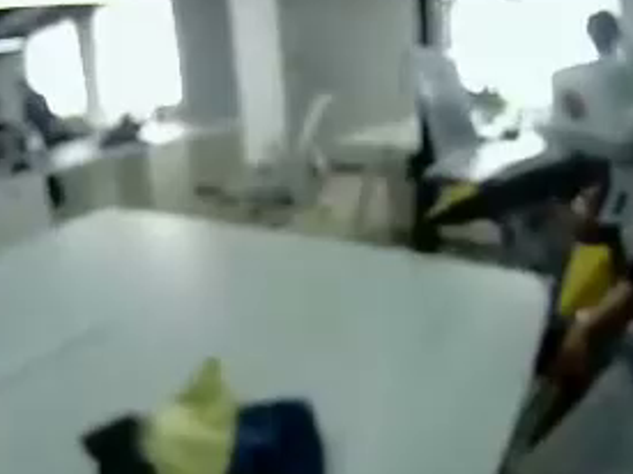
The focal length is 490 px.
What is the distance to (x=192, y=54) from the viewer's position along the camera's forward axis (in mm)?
4437

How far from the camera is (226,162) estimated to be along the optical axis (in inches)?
163.89

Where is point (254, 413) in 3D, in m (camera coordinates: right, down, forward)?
(-0.050, 0.145, 0.386)

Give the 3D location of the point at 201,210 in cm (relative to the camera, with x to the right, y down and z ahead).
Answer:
(-82.9, -20.1, 350.0)

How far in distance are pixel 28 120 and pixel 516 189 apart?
4.912 meters

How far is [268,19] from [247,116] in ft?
3.490

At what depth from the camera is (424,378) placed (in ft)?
1.779

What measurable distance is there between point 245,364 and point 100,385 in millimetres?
181

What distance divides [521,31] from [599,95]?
4181mm

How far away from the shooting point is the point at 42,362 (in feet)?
1.870

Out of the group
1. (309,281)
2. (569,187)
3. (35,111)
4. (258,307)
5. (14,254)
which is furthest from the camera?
(35,111)

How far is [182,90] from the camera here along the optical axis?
181.45 inches

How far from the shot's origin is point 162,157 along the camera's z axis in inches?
127.23

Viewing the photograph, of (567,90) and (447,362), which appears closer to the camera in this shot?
(567,90)

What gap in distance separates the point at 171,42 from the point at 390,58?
2.158 meters

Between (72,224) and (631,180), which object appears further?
(72,224)

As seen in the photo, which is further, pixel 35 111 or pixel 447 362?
pixel 35 111

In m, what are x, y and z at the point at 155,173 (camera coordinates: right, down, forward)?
(-1.065, -0.443, 3.153)

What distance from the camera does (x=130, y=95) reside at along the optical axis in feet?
16.251

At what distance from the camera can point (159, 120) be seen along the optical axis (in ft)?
15.854

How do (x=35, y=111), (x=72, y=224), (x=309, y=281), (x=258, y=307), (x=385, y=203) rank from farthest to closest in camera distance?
1. (x=35, y=111)
2. (x=385, y=203)
3. (x=72, y=224)
4. (x=309, y=281)
5. (x=258, y=307)

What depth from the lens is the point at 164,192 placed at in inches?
127.72

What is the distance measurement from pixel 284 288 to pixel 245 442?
44.1 centimetres
